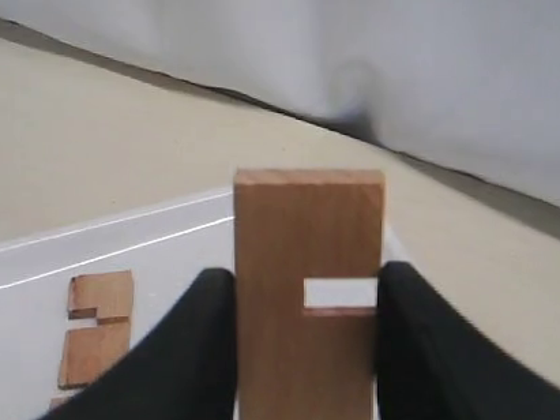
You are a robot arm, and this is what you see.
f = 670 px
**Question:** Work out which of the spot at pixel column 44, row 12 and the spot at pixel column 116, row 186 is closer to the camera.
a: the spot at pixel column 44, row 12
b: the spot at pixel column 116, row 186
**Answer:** b

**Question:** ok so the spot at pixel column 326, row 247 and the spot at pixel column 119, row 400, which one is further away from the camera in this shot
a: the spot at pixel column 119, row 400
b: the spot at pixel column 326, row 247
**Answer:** b

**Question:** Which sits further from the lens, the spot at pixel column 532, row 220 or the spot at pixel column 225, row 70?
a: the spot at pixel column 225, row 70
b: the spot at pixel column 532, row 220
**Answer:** a

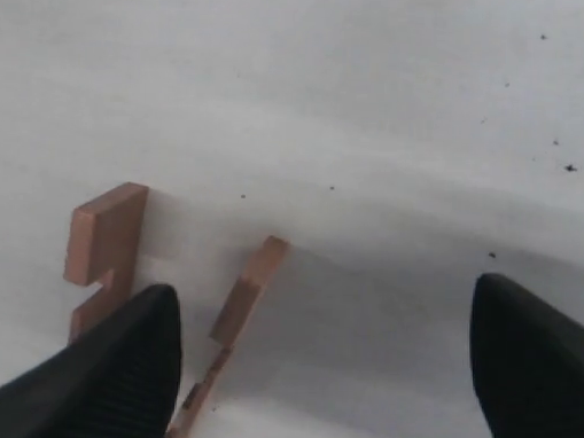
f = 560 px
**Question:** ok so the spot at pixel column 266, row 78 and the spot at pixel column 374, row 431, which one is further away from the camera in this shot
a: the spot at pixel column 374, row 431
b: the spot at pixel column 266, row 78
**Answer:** a

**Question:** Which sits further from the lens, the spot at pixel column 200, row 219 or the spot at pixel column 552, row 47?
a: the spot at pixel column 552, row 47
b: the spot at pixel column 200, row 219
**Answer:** b

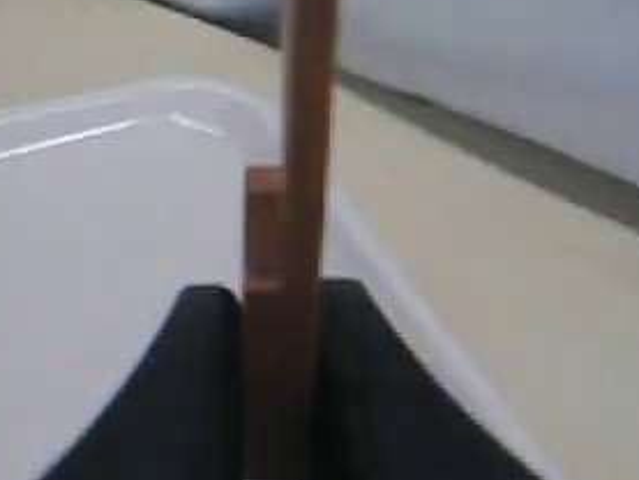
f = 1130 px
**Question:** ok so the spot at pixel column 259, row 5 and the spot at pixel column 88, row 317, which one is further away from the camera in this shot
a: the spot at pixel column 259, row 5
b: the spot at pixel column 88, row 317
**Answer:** a

